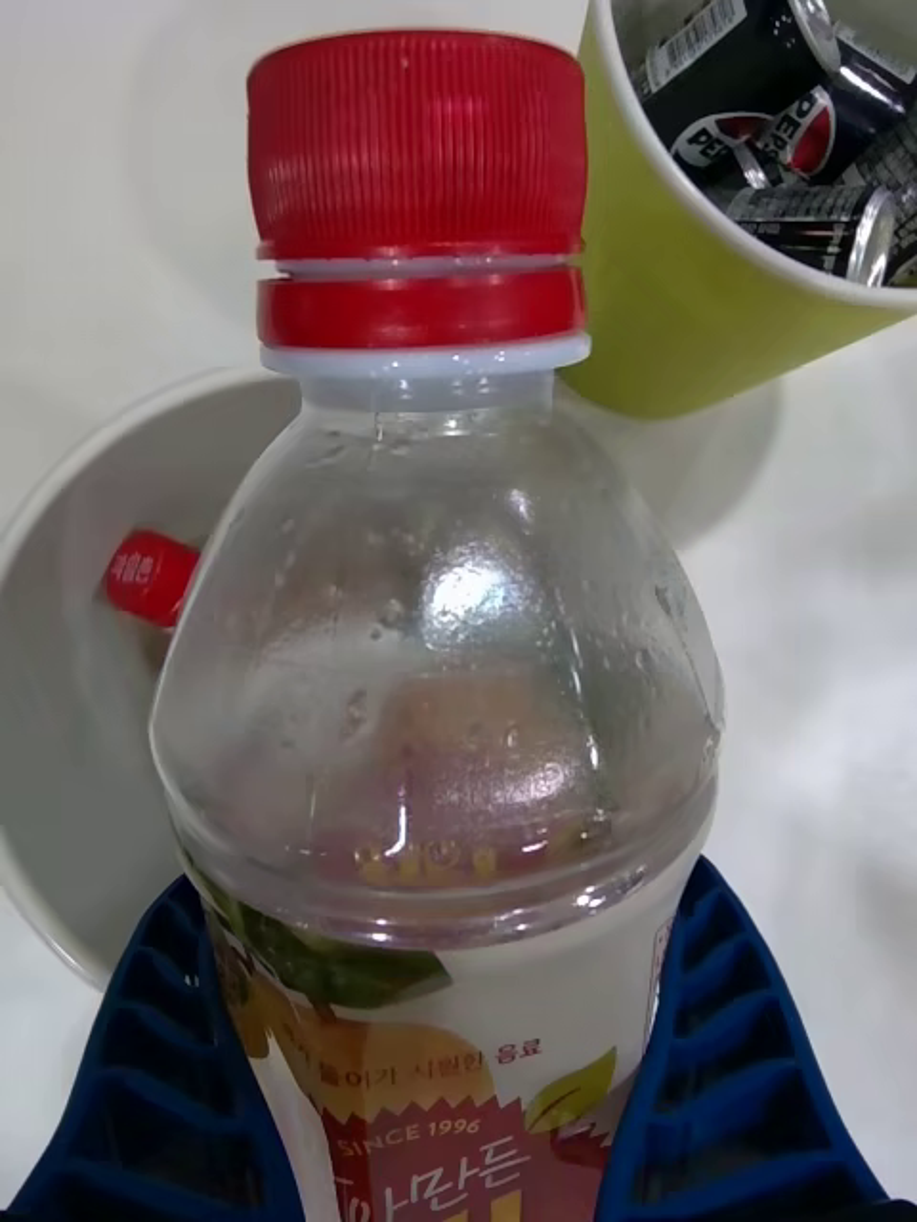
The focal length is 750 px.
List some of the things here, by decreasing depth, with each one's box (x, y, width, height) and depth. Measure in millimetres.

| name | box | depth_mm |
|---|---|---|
| black pepsi can | [709, 143, 82, 56] | 310 |
| black pepsi can | [753, 25, 164, 160] | 298 |
| yellow-green bucket | [565, 0, 352, 418] | 295 |
| black pepsi can | [632, 0, 209, 183] | 281 |
| black pepsi can | [722, 187, 176, 99] | 276 |
| white bucket | [0, 372, 300, 615] | 242 |

